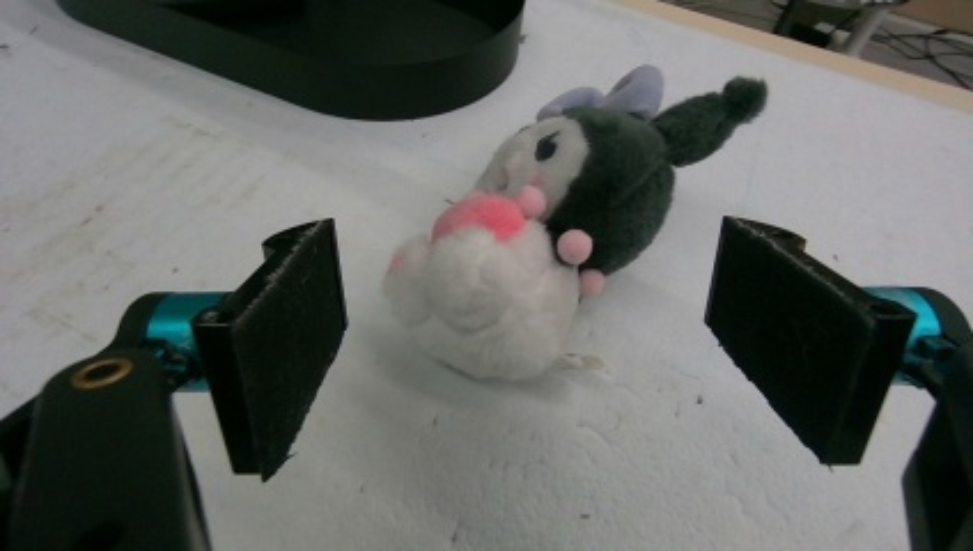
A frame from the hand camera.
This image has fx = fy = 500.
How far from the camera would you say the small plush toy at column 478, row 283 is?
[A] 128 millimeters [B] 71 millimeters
A

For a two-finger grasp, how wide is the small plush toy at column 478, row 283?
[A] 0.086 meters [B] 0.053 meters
B

